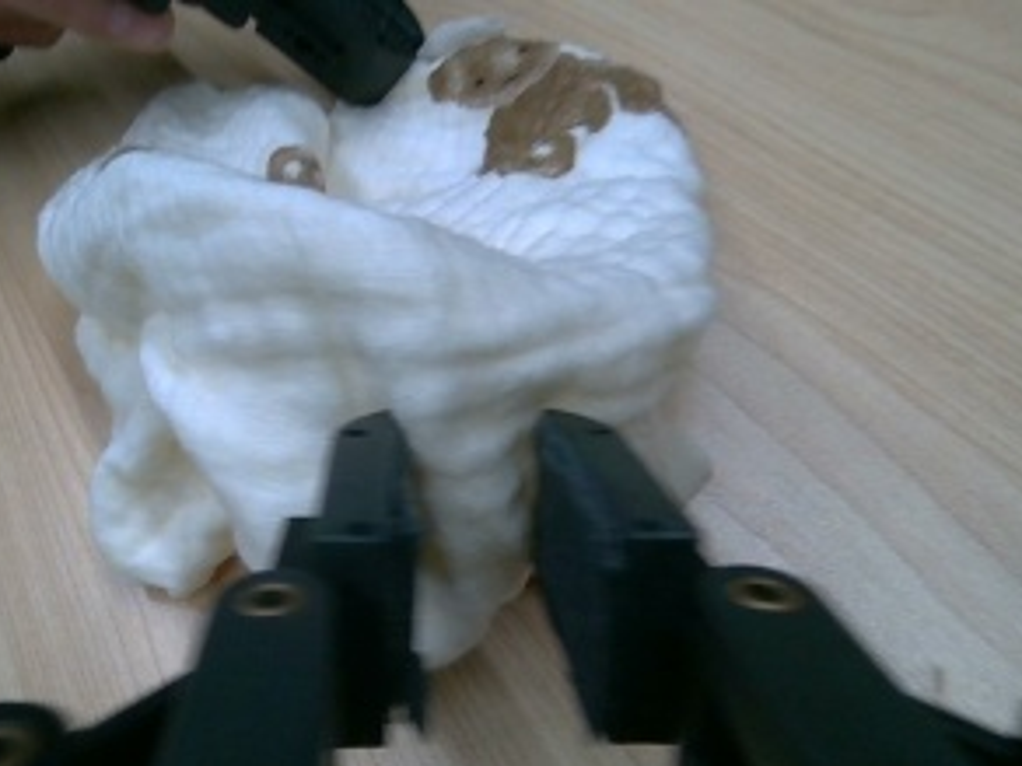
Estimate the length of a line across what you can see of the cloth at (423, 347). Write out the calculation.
Actual span ≈ 11.4 cm
Opposite edges: (112, 407), (711, 293)
Span in the image = √((711 − 112)² + (407 − 293)²) = 610 px
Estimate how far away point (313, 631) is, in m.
0.064
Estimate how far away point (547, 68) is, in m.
0.190
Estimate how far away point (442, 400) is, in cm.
9.8
